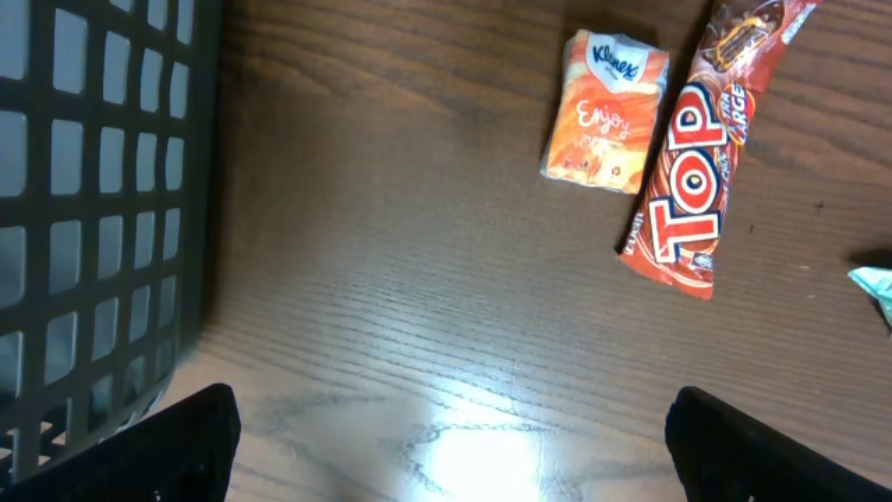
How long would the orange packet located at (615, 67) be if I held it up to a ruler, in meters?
Maybe 0.077 m.
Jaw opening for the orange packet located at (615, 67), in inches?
1.9 in, roughly.
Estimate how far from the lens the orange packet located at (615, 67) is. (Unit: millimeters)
Maybe 226 mm.
